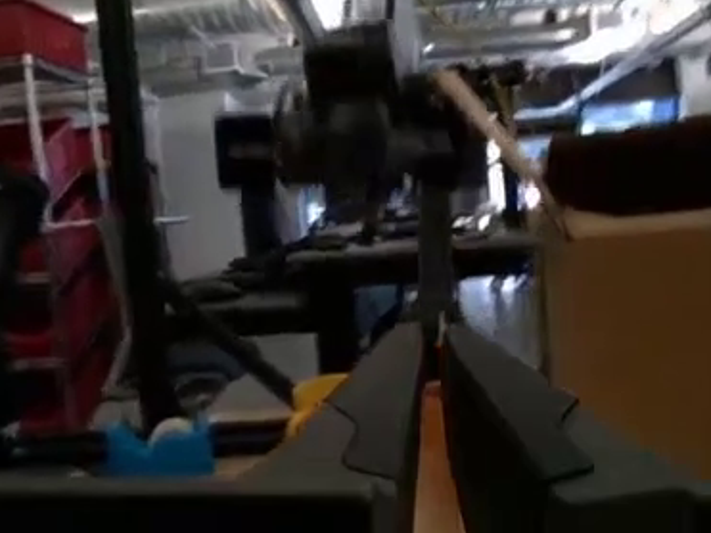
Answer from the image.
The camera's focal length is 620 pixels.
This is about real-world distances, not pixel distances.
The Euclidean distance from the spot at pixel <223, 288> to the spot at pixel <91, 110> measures 5.3 feet.
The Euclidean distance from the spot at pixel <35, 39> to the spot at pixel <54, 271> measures 2.7 feet.
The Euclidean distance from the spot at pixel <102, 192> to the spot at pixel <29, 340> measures 2.0 feet.
